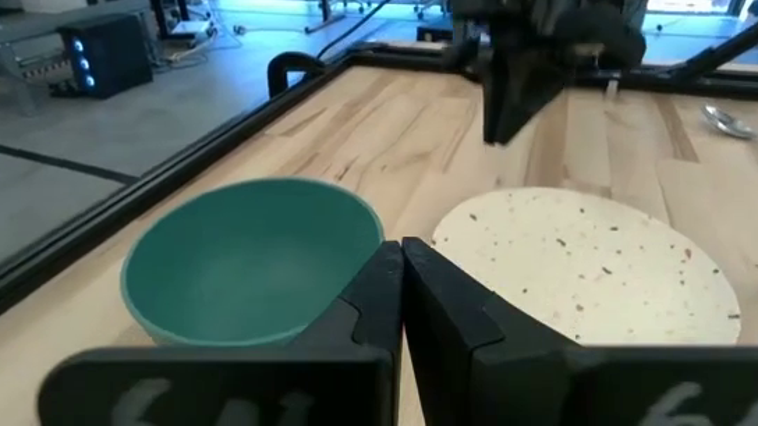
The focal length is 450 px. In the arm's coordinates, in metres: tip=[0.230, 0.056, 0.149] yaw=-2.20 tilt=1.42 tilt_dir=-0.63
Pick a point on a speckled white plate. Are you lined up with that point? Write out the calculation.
Speckled white plate: pixel (583, 261)
Going straight down, the gripper lands: below the picture
Error right in the picture ≈ 0.158 m
Error up in the picture ≈ 0.183 m
Picture right, in the arm's axes = (cos(yaw), sin(yaw)) = (cos(-2.20), sin(-2.20)) = (-0.589, -0.808)
Picture up, in the arm's axes = (-sin(yaw), cos(yaw)) = (0.808, -0.589)
Move = error right × picture right + error up × picture up = 0.158 × (-0.589, -0.808) + 0.183 × (0.808, -0.589) = (0.055, -0.235) m
New position = tip + move = (0.230, 0.056) + (0.055, -0.235) = (0.285, -0.179) m
Distance to move = √(0.055² + (-0.235)²) = 0.241 m
Lined up (within 0.02 m)? 0.241 ≥ 0.02, so no
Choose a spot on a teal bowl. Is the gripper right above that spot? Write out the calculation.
Teal bowl: pixel (238, 266)
Going straight down, the gripper lands: below the picture
Error right in the picture ≈ -0.095 m
Error up in the picture ≈ 0.162 m
Picture right, in the arm's axes = (cos(yaw), sin(yaw)) = (cos(-2.20), sin(-2.20)) = (-0.589, -0.808)
Picture up, in the arm's axes = (-sin(yaw), cos(yaw)) = (0.808, -0.589)
Move = error right × picture right + error up × picture up = -0.095 × (-0.589, -0.808) + 0.162 × (0.808, -0.589) = (0.187, -0.019) m
New position = tip + move = (0.230, 0.056) + (0.187, -0.019) = (0.417, 0.037) m
Distance to move = √(0.187² + (-0.019)²) = 0.188 m
Lined up (within 0.02 m)? 0.188 ≥ 0.02, so no
